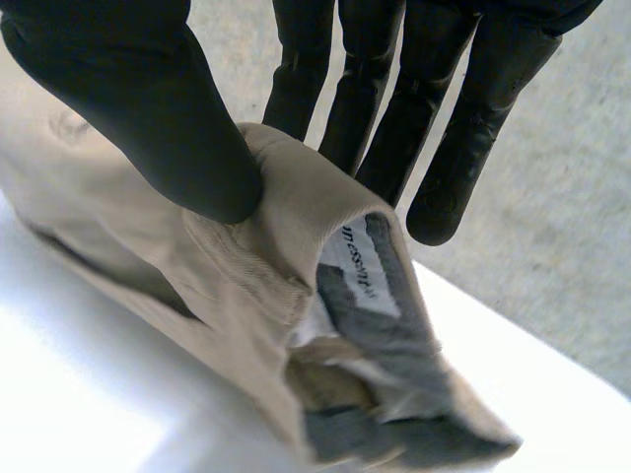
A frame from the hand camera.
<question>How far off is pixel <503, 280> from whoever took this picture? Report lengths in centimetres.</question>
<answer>68.2</answer>
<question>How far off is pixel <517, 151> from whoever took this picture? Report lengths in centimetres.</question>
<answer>63.5</answer>
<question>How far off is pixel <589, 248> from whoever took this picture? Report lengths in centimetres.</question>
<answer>61.9</answer>
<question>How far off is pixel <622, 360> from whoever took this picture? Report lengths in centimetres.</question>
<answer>63.0</answer>
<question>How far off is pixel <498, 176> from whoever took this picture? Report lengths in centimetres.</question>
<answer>65.4</answer>
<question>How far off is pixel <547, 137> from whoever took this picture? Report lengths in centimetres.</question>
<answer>61.3</answer>
